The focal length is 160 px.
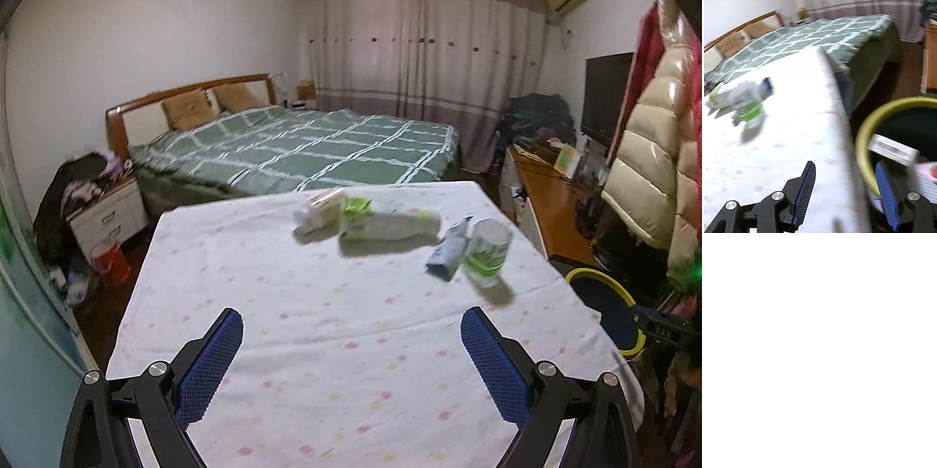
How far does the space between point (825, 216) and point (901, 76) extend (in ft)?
6.023

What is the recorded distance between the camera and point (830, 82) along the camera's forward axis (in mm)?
327

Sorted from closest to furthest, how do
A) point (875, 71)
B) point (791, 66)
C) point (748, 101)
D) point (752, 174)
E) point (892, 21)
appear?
point (752, 174)
point (748, 101)
point (791, 66)
point (875, 71)
point (892, 21)

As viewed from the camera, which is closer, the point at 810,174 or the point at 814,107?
the point at 810,174

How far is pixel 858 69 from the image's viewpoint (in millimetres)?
1001

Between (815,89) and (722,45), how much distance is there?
7.882 ft

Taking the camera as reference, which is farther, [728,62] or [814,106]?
[728,62]

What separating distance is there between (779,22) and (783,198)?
3322 millimetres

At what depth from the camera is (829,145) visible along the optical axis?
20.2cm

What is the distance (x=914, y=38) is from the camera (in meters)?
2.160

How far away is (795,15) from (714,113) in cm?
345.7

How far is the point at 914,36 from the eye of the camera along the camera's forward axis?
2150mm

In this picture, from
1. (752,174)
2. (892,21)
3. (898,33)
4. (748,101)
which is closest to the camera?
(752,174)

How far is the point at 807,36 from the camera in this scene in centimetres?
157.7

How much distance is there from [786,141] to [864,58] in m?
1.001

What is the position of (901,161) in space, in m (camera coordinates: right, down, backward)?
(0.121, 0.067, -0.213)

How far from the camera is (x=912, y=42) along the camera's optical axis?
2.277m

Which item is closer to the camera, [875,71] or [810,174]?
[810,174]

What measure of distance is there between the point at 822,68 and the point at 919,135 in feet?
0.892

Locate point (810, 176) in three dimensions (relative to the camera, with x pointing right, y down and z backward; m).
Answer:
(-0.007, 0.040, -0.102)

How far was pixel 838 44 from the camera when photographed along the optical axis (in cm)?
96.2

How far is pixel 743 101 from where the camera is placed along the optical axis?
0.840ft

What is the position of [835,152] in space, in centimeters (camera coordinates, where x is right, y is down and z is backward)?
(1.9, 4.4, -19.4)
